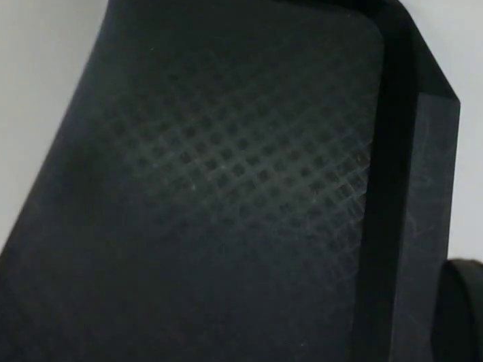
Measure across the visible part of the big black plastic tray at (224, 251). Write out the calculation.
True span ≈ 21.7 cm
Edge pixels: (50, 154), (449, 202)
Span in pixels = √((449 − 50)² + (202 − 154)²) = 402 px
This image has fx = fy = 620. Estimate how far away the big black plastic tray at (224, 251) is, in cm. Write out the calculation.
Depth = focal length × true span / span in pixels = 620 × 21.7 / 402 = 33.5 cm
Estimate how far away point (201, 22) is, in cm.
36.2
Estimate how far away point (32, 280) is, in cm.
31.2
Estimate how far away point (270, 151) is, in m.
0.350
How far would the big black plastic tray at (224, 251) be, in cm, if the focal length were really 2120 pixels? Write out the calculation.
Depth = focal length × true span / span in pixels = 2120 × 21.7 / 402 = 114.4 cm
